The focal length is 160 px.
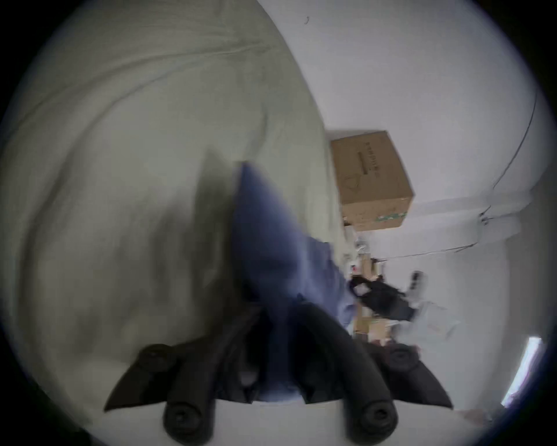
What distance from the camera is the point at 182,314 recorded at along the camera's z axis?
0.075 meters

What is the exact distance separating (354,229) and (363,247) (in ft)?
0.695

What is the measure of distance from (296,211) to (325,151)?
589 millimetres

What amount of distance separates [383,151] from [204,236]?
1.285m

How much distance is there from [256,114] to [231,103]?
0.050 m

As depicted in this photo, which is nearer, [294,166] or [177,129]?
[177,129]

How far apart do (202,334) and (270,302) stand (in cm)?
5.0

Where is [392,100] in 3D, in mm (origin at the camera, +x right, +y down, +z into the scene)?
(767, -832, 730)

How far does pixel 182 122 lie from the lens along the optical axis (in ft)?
0.283

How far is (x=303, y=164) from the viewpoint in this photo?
1.087ft

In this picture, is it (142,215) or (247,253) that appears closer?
(142,215)

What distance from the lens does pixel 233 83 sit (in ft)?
0.448

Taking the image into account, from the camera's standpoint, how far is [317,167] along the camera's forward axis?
472 millimetres

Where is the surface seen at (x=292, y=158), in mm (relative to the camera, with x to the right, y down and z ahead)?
(23, -114, 275)

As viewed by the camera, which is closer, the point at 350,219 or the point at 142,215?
the point at 142,215

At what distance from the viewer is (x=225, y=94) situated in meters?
0.126

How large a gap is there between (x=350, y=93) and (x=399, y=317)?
118.5 cm

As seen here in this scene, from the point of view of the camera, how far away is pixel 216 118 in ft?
0.382

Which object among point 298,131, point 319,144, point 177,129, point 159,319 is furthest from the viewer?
point 319,144

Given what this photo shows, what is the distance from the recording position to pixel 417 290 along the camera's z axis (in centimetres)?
20.8

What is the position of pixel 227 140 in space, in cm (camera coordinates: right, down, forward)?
(-4.5, -7.3, 12.8)

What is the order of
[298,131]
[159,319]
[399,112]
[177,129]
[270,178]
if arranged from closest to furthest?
1. [159,319]
2. [177,129]
3. [270,178]
4. [298,131]
5. [399,112]

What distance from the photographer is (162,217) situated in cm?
7.5
